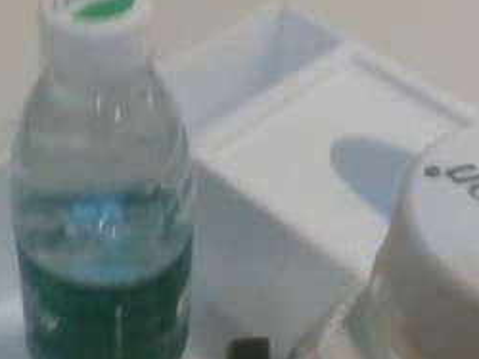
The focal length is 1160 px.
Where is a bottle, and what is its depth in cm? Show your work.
Location: (102, 179)
Edges: (12, 205), (190, 205)
Size in the image = 190 - 12 = 178 px
Actual size: about 5.6 cm
Depth = focal length * actual size / size in the image = 1160 * 5.6 / 178 = 36.5 cm
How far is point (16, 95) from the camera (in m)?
0.59
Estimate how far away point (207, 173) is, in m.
0.44
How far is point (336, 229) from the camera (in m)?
0.42
